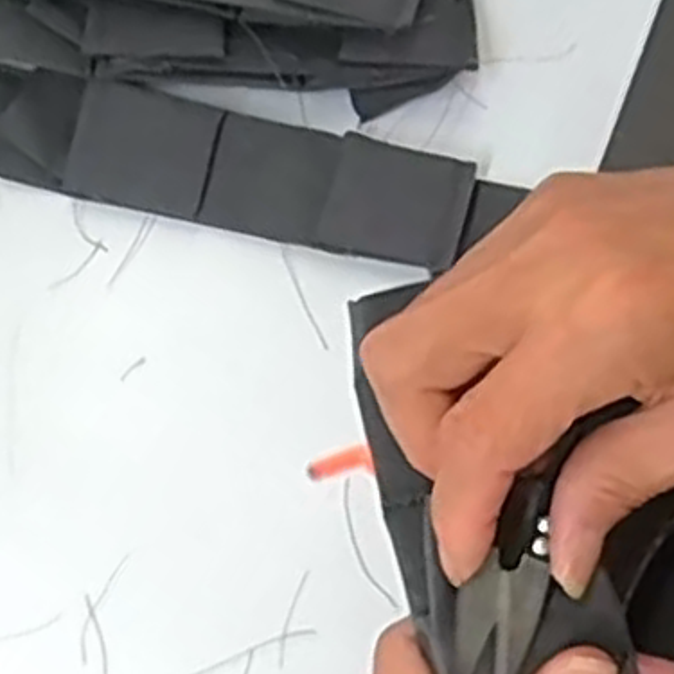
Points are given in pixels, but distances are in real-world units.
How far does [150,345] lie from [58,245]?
54 millimetres

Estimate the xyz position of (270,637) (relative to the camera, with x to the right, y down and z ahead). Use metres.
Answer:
(-0.024, 0.108, 0.398)

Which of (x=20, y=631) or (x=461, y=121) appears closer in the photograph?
(x=20, y=631)

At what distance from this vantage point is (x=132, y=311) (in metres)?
0.417

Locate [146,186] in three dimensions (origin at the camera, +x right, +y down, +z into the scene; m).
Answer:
(-0.074, -0.058, 0.419)

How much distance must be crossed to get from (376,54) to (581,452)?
0.217 metres

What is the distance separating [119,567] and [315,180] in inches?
6.38

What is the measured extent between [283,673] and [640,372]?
0.225m

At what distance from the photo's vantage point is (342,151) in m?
0.421

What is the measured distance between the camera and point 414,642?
10.49 inches

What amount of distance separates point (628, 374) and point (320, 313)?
0.212 m

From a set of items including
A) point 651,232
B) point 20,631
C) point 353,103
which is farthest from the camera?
point 353,103

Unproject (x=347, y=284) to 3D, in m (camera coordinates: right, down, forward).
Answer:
(0.004, -0.020, 0.419)

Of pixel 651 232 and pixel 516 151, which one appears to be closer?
pixel 651 232

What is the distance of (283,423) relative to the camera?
1.358 feet

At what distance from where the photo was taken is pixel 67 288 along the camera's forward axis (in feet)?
1.371

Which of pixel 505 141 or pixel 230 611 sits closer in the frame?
pixel 230 611

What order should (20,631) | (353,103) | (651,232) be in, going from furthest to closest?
(353,103) > (20,631) > (651,232)

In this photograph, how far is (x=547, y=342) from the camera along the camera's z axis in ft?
0.720

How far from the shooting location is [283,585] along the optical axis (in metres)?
0.403

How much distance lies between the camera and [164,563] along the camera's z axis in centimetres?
40.1

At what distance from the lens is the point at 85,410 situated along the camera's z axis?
1.341 ft

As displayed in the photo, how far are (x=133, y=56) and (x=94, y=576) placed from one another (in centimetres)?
19.3
